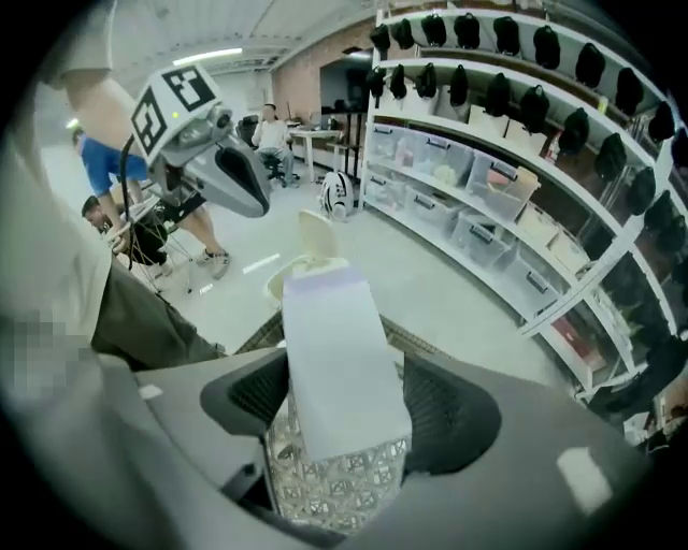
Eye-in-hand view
Of the white carton at column 334, row 344 and point column 476, row 170, the one with the larger depth is point column 476, row 170.
Point column 452, row 286 appears at a camera distance of 1.14 meters.
Relative to the camera, point column 272, row 149 sits at a depth of 1.81 meters.
distance from the white carton at column 334, row 344 to point column 305, row 124 is roughly 3.94 meters
The depth gap between point column 288, row 140 and the farther point column 305, row 124 is 0.56 meters.
Of point column 212, row 307 and point column 331, row 199, the shallower in depth is point column 212, row 307.
Between point column 452, row 286 and point column 212, row 307, the distance is 1.77 meters.
Measured in 3D, the distance from point column 272, row 149 to point column 331, row 199 is 1.35 meters.
